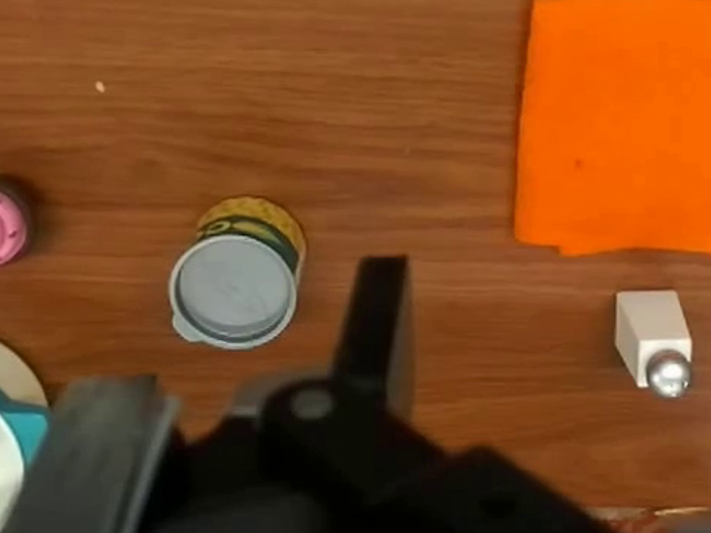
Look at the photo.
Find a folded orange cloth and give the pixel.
<676, 118>
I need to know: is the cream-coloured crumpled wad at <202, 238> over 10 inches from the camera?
can't see any cream-coloured crumpled wad
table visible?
yep
